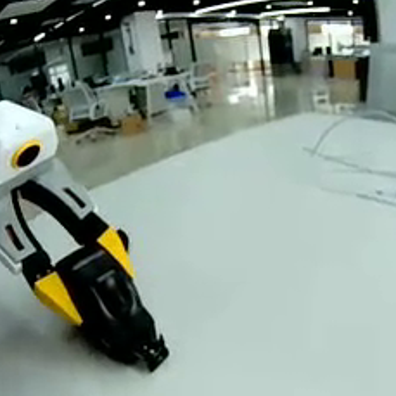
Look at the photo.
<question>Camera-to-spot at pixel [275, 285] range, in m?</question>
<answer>0.34</answer>
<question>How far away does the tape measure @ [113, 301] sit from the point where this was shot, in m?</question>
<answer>0.26</answer>
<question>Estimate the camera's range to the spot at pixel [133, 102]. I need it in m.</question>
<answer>5.00</answer>
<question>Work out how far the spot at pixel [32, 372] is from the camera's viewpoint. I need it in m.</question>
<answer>0.27</answer>
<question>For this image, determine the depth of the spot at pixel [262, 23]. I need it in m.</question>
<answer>5.53</answer>
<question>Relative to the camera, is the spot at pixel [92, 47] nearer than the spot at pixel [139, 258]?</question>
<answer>no</answer>
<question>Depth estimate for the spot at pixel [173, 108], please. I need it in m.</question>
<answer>5.15</answer>
